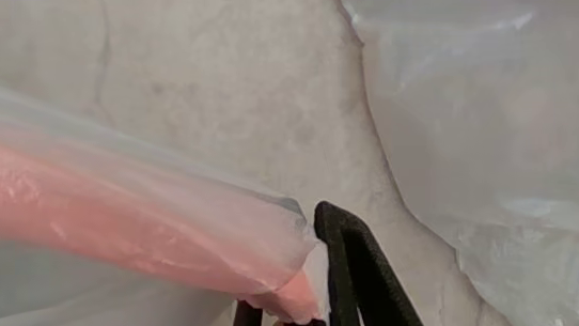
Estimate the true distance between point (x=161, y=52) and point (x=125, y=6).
2.9 centimetres

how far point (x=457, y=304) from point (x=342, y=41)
16.4 centimetres

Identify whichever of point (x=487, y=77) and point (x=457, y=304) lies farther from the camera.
point (x=457, y=304)

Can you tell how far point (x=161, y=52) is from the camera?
36.3 centimetres

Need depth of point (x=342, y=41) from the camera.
38.8 centimetres

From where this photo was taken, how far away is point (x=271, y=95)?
37.6 centimetres

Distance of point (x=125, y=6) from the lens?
36.0 centimetres

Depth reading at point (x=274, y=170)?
37.4 centimetres

